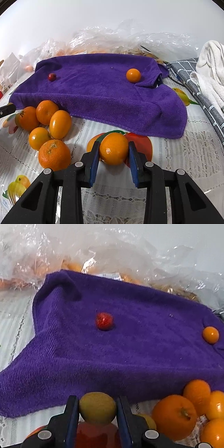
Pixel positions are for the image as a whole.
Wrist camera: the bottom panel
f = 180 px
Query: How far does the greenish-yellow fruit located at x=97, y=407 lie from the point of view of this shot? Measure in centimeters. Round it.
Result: 11 centimeters.
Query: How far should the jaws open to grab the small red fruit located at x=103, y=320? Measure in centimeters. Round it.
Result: 2 centimeters.
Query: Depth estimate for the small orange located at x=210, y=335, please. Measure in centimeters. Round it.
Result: 27 centimeters.
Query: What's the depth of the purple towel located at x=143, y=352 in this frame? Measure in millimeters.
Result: 217 millimeters.
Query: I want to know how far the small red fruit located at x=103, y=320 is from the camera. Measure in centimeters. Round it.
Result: 22 centimeters.
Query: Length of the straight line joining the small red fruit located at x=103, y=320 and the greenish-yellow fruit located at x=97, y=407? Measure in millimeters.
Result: 135 millimeters.
